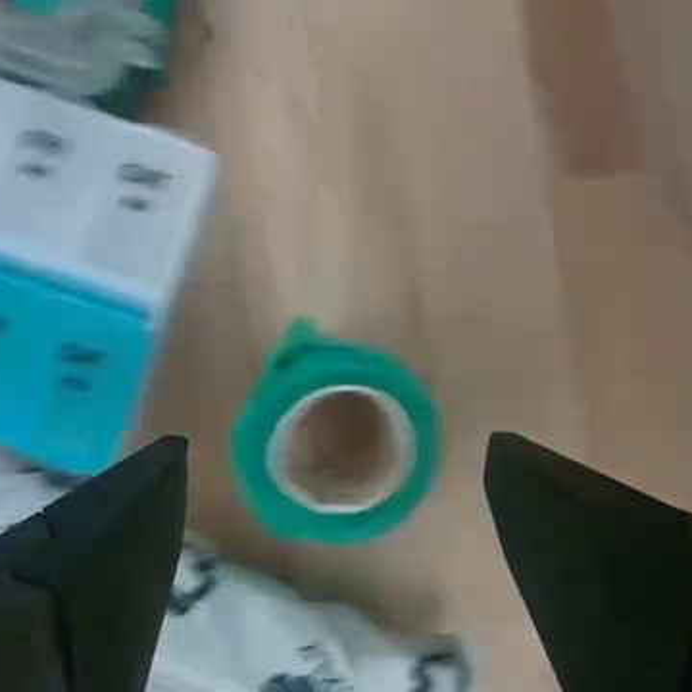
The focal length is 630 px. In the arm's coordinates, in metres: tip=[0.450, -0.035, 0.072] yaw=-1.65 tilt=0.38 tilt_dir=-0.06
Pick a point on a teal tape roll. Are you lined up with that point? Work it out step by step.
Teal tape roll: at (333, 446)
Going straight down, the gripper lands at: (314, 415)
Offset right in the image: about 0.006 m
Offset up in the image: about -0.010 m
Image right, in the arm's axes = (cos(yaw), sin(yaw)) = (cos(-1.65), sin(-1.65)) = (-0.079, -0.997)
Image up, in the arm's axes = (-sin(yaw), cos(yaw)) = (0.997, -0.079)
Move = offset right * image right + offset up * image up = 0.006 * (-0.079, -0.997) + (-0.010) * (0.997, -0.079) = (-0.010, -0.005) m
New position = tip + move = (0.450, -0.035) + (-0.010, -0.005) = (0.440, -0.040) m
Distance to move = sqrt((-0.010)^2 + (-0.005)^2) = 0.011 m
Lined up (within 0.02 m)? 0.011 < 0.02, so yes
